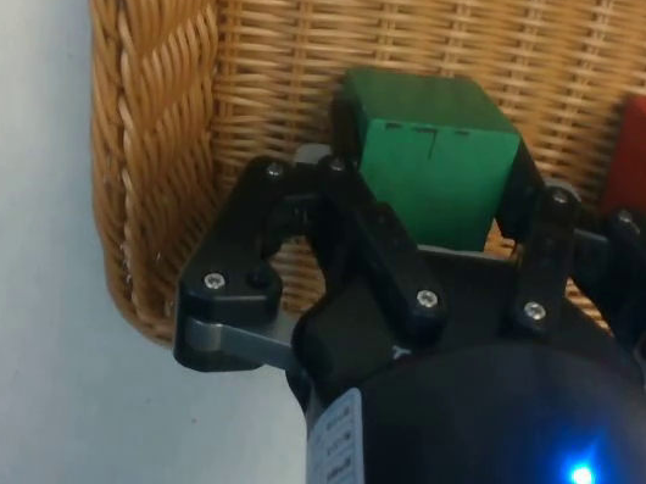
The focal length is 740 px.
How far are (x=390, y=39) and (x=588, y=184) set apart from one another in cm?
10.1

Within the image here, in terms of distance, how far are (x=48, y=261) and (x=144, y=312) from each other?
8.4 cm

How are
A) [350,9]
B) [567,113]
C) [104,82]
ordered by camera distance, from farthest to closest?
[567,113] → [350,9] → [104,82]

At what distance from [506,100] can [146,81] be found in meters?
0.13

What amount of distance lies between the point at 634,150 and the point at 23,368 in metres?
0.29

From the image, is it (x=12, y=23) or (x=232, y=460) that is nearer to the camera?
(x=12, y=23)

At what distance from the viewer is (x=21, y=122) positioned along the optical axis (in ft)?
0.98

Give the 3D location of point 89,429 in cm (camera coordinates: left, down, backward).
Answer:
(11.9, 9.6, -37.9)

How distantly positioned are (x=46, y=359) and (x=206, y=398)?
3.08 inches

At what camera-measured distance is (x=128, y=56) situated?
0.22 m

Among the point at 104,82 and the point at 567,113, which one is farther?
the point at 567,113

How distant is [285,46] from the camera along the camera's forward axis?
10.54 inches

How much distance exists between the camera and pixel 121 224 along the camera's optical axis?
25.2cm

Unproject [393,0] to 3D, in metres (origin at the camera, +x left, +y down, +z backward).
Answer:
(-0.025, -0.085, -0.261)

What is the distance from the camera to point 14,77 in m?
0.29

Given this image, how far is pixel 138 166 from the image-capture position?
0.24 metres

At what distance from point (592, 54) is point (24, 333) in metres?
0.27

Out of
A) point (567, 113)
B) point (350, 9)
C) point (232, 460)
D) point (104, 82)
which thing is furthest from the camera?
point (232, 460)

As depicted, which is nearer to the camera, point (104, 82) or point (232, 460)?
point (104, 82)

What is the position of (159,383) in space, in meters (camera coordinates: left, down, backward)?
(0.081, 0.070, -0.365)

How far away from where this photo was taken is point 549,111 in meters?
0.28

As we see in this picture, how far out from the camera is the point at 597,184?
29.9 cm

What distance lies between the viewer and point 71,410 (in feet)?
1.22
